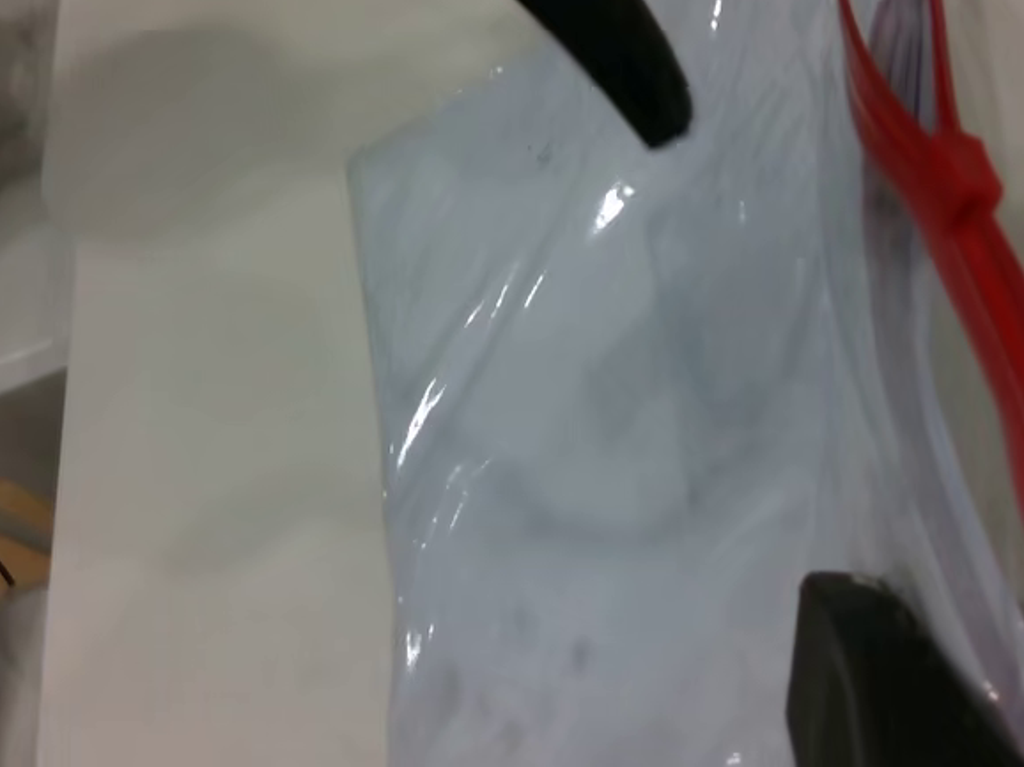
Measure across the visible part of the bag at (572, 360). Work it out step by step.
Physical size ~ 16.9 cm
Opposite edges: (375, 374), (922, 336)
Apparent size = sqrt((922 - 375)**2 + (374 - 336)**2) = 548 px
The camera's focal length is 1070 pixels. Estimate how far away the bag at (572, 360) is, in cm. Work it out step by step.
Distance from the camera = focal length * physical size / apparent size = 1070 * 16.9 / 548 = 33.0 cm
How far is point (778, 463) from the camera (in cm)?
29.3
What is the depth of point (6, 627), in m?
0.742
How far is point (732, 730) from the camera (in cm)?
26.8
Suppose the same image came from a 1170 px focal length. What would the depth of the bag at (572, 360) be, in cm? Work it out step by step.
Distance from the camera = focal length * physical size / apparent size = 1170 * 16.9 / 548 = 36.1 cm
